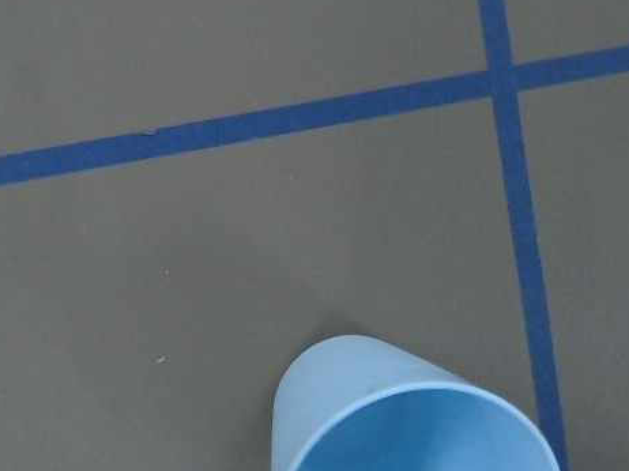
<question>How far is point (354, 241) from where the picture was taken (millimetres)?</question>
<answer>around 241 millimetres</answer>
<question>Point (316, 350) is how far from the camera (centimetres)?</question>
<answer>around 23.3 centimetres</answer>
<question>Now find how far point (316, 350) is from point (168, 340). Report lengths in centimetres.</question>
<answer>around 5.5 centimetres</answer>
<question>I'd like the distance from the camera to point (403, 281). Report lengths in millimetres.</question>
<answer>around 246 millimetres</answer>
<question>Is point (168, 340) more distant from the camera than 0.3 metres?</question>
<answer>nope</answer>
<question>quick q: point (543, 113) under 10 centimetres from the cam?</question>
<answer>nope</answer>
